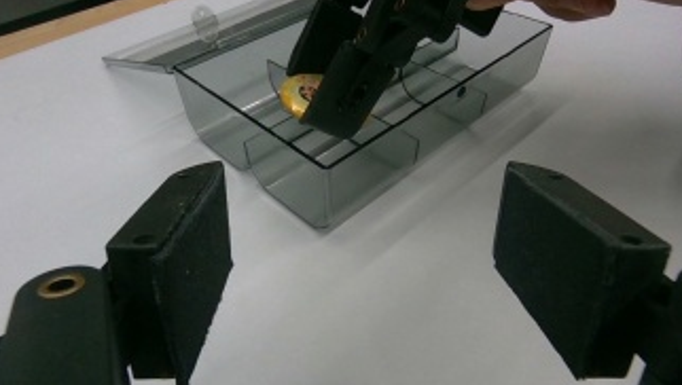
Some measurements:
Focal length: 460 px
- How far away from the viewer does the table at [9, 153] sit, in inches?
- 10.7 inches
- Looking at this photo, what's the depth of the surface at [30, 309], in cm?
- 6.4 centimetres
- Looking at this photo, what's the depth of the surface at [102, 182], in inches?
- 9.8 inches
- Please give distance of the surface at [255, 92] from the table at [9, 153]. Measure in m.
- 0.152 metres
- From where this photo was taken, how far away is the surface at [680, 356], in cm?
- 6.4 centimetres
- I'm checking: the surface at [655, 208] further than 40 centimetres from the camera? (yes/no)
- no
